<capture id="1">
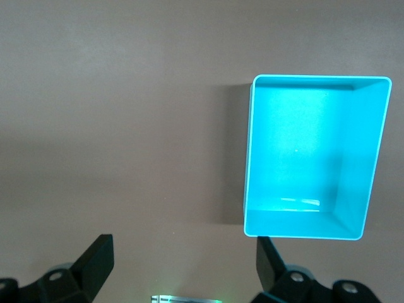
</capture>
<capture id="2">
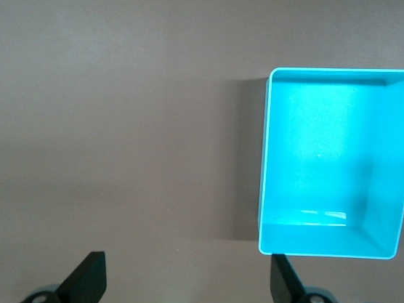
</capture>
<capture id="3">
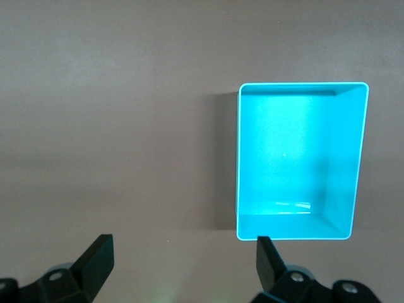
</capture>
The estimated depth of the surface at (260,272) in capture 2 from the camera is twenty-four inches.
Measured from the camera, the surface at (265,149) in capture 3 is twenty-three inches away.
